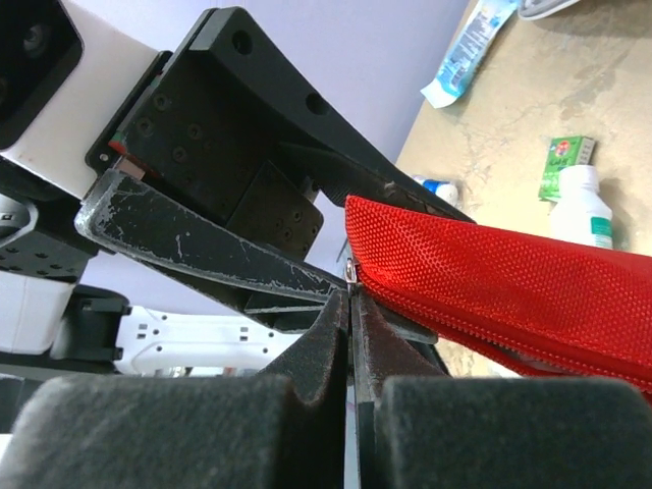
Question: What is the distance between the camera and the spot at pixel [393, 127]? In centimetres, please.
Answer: I'd estimate 70.7 cm.

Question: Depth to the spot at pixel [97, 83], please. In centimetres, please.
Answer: The spot at pixel [97, 83] sits about 14.9 cm away.

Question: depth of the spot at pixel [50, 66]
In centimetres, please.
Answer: Roughly 13.8 cm from the viewpoint.

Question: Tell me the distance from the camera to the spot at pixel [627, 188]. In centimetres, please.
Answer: 33.3 cm, roughly.

